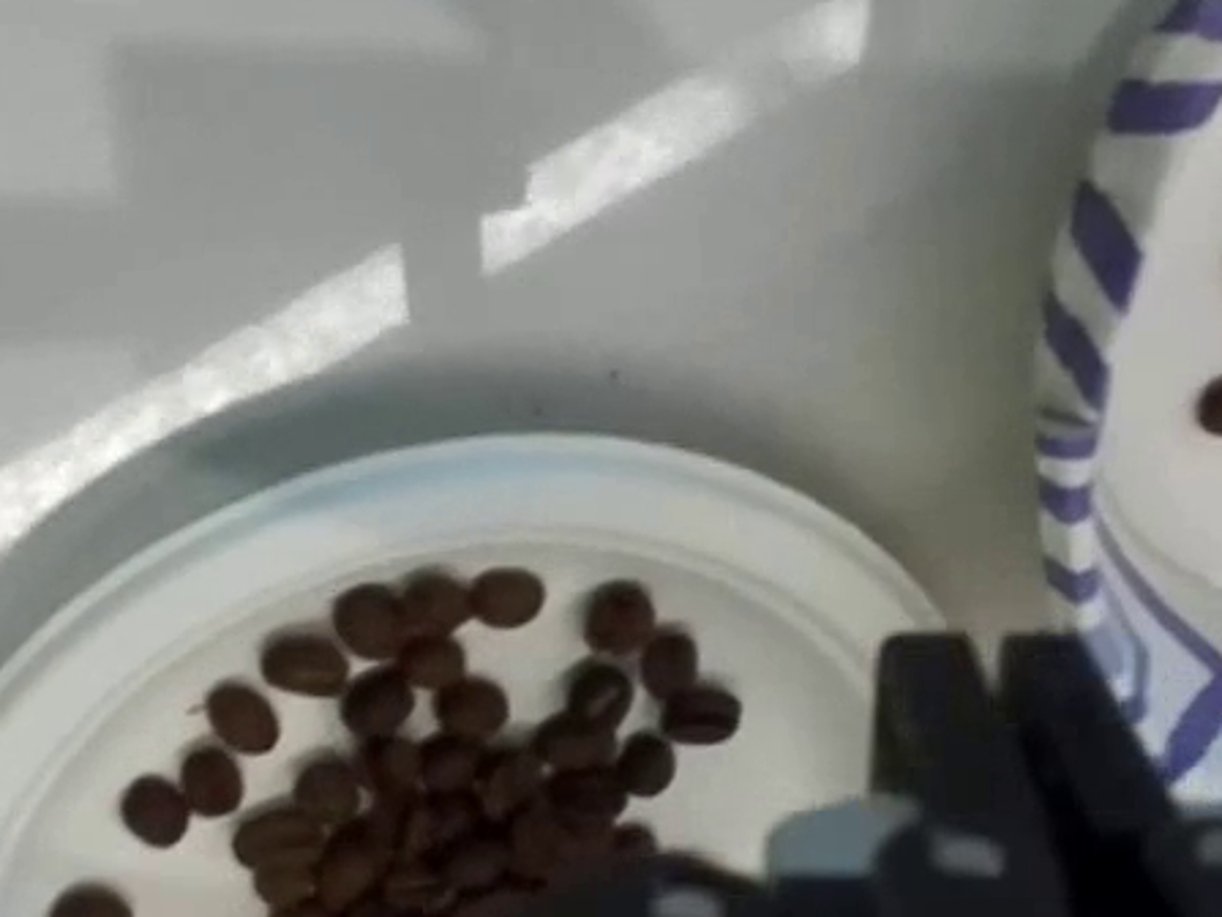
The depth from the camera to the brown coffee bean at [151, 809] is 25 cm.
